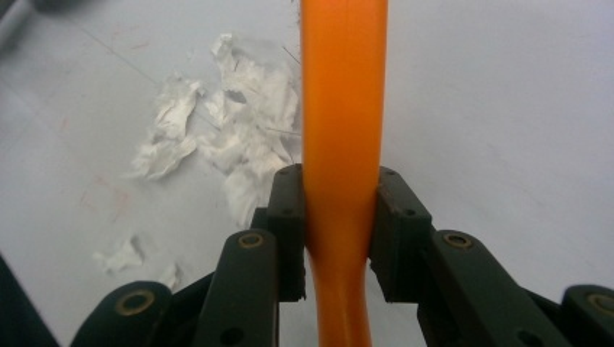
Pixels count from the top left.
Q1. the spot at pixel <203, 122> further from lens than the spot at pixel <472, 255>
A1. yes

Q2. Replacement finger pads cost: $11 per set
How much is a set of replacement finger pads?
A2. A set of replacement finger pads costs $11.

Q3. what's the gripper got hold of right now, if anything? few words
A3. A long orange handle

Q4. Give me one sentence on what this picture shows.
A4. A dark two-fingered gripper grips a long orange handle above a pale surface with crumpled, torn white scraps on it.

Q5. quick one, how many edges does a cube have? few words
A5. Twelve edges

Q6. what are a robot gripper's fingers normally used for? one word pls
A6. Grasping

Q7. Range to the orange brush handle at <343, 145>? In cm, please.
A7. 8.4

